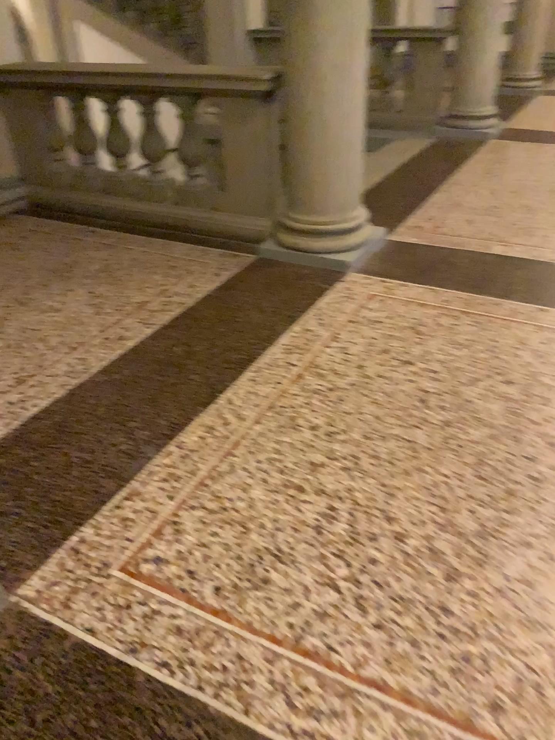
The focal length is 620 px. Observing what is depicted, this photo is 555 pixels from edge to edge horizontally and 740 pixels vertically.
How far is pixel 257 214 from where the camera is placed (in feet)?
11.2

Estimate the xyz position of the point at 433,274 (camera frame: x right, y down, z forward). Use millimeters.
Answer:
(783, -435, 3068)

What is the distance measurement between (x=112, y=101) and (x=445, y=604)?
3.37m

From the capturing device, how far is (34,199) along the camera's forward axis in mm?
4195

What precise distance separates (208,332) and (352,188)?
106cm

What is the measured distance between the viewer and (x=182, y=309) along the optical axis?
284 centimetres

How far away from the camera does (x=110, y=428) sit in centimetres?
207

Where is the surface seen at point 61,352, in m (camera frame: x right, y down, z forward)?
(-0.88, -0.04, 2.53)

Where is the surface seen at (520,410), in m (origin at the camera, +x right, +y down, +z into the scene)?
(0.82, 0.16, 2.08)

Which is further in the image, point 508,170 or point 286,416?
point 508,170

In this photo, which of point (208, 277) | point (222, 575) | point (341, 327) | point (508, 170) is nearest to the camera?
point (222, 575)

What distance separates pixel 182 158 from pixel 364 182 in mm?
1440

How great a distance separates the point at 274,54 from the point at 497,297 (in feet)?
5.09

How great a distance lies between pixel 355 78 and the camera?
9.07 feet

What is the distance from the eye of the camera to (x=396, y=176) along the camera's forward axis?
4.67 metres

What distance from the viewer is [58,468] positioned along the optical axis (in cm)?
190

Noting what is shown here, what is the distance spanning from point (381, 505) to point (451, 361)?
2.75 ft

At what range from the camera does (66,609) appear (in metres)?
1.46

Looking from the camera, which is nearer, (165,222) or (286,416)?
(286,416)

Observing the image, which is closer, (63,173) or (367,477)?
(367,477)

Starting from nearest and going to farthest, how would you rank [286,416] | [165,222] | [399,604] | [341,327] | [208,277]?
[399,604] < [286,416] < [341,327] < [208,277] < [165,222]

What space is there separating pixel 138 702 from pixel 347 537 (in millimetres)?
633

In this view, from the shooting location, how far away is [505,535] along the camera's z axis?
5.30ft
